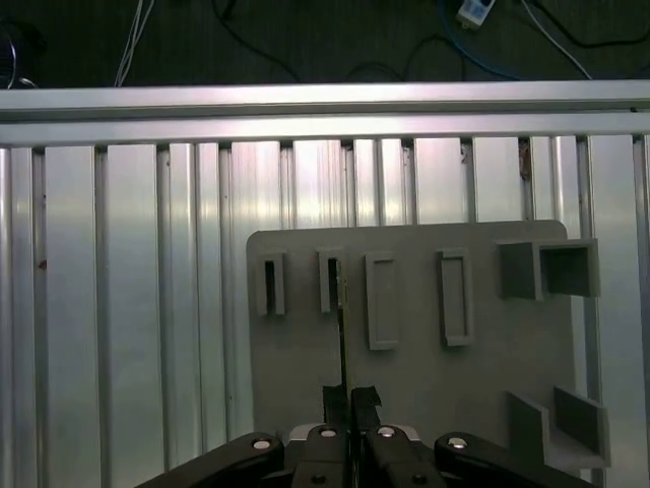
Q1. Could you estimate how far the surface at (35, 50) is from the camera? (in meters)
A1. Along the camera's viewing axis, the surface at (35, 50) is 1.090 metres out.

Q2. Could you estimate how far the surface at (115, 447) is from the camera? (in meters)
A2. Along the camera's viewing axis, the surface at (115, 447) is 0.252 metres out.

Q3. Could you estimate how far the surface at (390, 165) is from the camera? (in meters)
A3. Along the camera's viewing axis, the surface at (390, 165) is 0.264 metres out.

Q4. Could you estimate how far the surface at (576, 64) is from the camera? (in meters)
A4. Along the camera's viewing axis, the surface at (576, 64) is 1.136 metres out.

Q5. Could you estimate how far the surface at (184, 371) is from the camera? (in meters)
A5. Along the camera's viewing axis, the surface at (184, 371) is 0.256 metres out.

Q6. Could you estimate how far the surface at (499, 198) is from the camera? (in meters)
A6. Along the camera's viewing axis, the surface at (499, 198) is 0.265 metres out.

